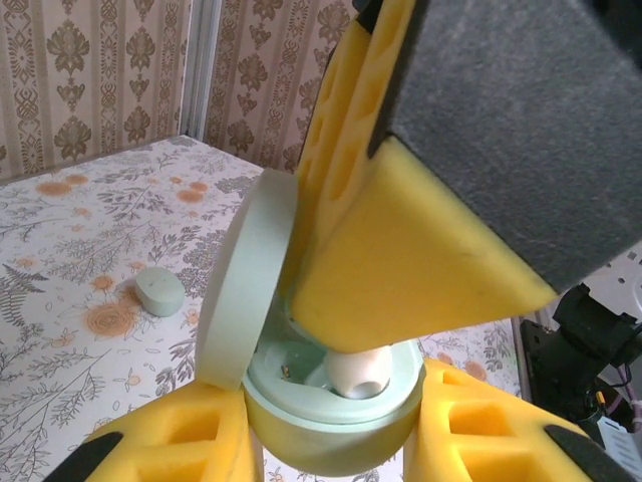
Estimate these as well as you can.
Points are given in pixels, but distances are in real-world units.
1. The spot at pixel (177, 252) and the spot at pixel (153, 326): distance? Roughly is fine.
5 inches
2. Between the charging case near (336, 427) and the spot at pixel (35, 313), how far is it? Roughly is fine.
16 inches
3. Say the depth of the spot at pixel (35, 313). Roughly is fine.
14 inches
4. Guess how far the spot at pixel (284, 191) is from the lens. Roughly is fine.
3 inches
5. How much is the distance from the spot at pixel (596, 390) to the spot at pixel (183, 401)? Roughly is fine.
23 inches
6. Find the depth of the spot at pixel (153, 326). Roughly is fine.
15 inches
7. I want to know how far the spot at pixel (183, 401) is from the camera. Roughly is fine.
3 inches
